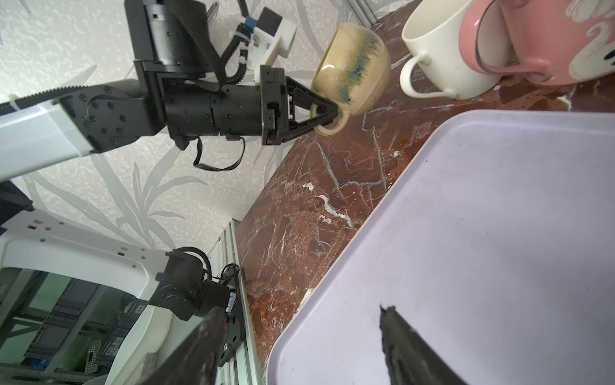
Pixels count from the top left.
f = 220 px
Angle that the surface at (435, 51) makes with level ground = 90°
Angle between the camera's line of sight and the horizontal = 30°
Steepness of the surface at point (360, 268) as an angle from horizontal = 1°
